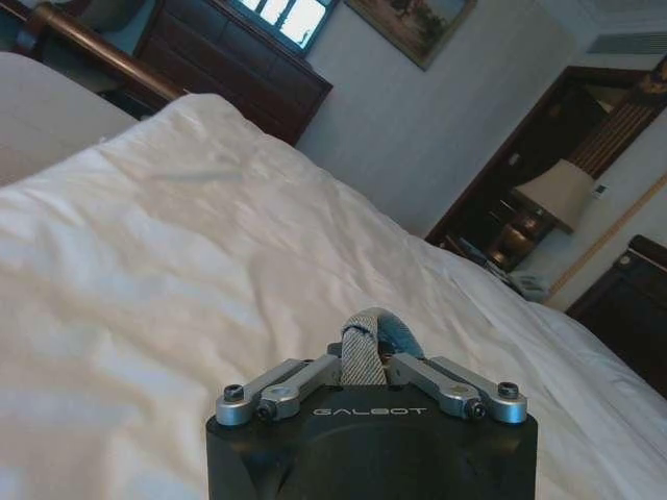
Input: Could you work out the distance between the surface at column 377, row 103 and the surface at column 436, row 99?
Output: 0.50 metres.
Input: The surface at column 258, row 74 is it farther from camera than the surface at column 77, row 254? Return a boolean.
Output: True
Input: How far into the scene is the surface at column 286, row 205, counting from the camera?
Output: 0.91 metres.
